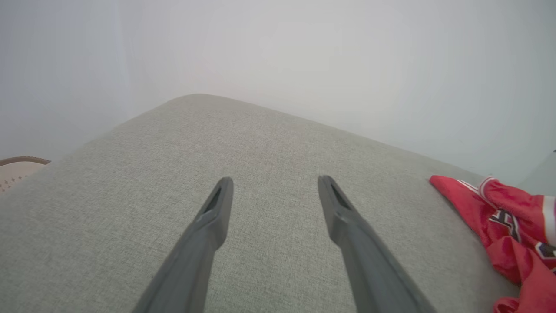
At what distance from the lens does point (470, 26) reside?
18.86 inches

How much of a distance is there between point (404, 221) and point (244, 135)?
262 millimetres

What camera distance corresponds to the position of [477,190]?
1.067 feet

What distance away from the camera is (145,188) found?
0.24 m

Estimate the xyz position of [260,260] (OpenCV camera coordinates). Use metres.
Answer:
(-0.016, 0.103, 0.200)

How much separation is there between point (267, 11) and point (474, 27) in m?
0.50

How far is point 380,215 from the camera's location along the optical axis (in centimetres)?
26.6

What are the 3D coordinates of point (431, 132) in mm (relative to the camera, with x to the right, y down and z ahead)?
(451, -52, 621)

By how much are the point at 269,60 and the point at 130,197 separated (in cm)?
50.3

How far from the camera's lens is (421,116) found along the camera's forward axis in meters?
0.60

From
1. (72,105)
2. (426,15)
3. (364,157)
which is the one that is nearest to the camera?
(364,157)

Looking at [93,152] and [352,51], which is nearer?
[93,152]

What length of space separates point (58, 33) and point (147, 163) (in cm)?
56.5

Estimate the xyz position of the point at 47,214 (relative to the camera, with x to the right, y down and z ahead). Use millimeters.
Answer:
(-225, 62, 199)

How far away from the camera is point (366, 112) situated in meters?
0.63

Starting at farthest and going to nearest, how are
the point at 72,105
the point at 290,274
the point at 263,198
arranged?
1. the point at 72,105
2. the point at 263,198
3. the point at 290,274

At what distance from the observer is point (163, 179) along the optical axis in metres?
0.25

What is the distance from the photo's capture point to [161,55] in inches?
26.07

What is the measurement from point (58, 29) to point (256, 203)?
70.2cm

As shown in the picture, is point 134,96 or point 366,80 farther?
point 134,96

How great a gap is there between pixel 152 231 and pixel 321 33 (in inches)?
22.05

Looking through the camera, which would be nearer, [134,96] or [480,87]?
[480,87]

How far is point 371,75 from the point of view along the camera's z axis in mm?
574
